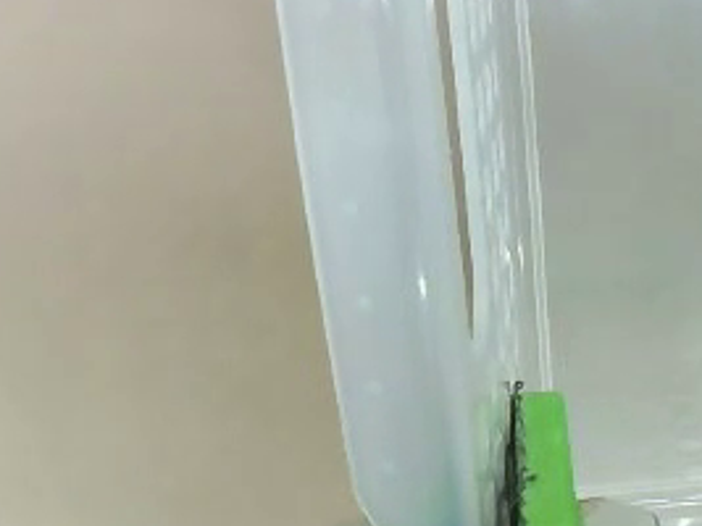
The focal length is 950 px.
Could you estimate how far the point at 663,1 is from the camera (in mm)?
184

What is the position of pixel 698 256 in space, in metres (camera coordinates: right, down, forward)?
(0.079, -0.001, 0.207)

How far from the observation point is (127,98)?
0.720ft

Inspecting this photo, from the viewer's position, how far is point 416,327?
0.340 feet

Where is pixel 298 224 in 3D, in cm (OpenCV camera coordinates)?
(-1.2, -0.9, 22.1)

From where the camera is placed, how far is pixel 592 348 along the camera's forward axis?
220 millimetres

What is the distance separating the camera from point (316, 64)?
91mm

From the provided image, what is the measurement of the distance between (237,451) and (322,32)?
0.597 feet

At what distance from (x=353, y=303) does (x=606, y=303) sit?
0.13 m

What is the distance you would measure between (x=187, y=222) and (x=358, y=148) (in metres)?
0.14

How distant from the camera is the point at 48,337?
0.26 metres

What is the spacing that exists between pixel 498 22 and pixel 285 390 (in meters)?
0.11

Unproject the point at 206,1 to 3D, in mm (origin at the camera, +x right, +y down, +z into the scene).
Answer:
(-33, -57, 203)

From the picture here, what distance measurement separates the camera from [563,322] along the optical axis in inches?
8.63

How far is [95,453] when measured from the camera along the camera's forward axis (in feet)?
0.89

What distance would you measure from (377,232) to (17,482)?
23.3cm

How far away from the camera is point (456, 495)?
11.2 centimetres
